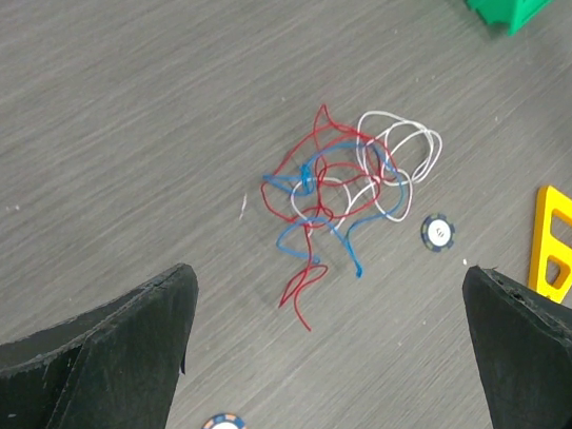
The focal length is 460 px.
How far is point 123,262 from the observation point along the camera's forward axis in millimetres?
399

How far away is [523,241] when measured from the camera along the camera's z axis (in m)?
0.492

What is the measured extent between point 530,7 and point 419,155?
0.222 meters

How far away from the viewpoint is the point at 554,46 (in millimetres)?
540

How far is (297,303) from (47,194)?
0.227 meters

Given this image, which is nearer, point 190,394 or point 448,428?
point 190,394

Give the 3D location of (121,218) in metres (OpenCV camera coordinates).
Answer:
(-0.136, 0.004, 0.403)

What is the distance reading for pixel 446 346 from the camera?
0.454 m

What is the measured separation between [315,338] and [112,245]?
0.195 m

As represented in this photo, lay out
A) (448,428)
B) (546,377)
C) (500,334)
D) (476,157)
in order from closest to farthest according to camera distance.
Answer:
(546,377), (500,334), (448,428), (476,157)

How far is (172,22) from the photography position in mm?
434

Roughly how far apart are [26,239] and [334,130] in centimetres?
28.2

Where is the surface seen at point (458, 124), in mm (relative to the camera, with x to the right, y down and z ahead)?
(194, -101, 491)

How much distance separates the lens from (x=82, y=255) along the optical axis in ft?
1.288

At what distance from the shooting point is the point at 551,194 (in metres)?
0.490

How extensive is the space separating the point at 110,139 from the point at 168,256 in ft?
0.363

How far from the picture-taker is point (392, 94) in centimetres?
47.7

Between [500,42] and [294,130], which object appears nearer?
[294,130]

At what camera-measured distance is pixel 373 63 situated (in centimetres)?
47.6

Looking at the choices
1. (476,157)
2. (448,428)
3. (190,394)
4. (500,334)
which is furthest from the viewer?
(476,157)

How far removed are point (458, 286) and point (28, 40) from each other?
0.456 m

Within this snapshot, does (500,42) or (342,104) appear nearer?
(342,104)

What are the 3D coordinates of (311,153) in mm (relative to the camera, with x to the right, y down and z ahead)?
(26, -60, 448)
